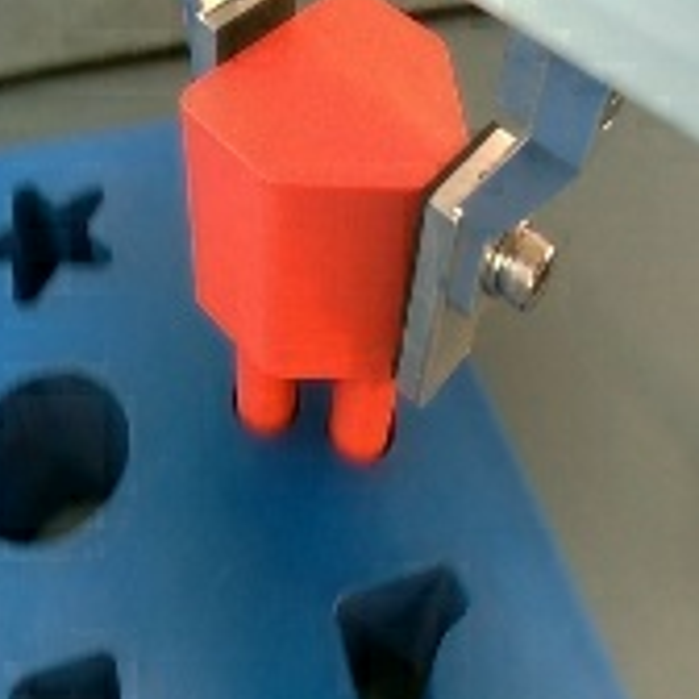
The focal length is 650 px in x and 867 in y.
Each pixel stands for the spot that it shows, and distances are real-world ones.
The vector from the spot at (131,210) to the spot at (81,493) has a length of 2.8 in.
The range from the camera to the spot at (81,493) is 8.1 in.
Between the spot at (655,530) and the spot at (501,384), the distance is 2.5 in.
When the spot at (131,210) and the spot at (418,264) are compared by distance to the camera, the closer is the spot at (418,264).
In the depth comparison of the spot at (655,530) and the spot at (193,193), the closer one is the spot at (193,193).
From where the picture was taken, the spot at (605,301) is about 11.3 in away.
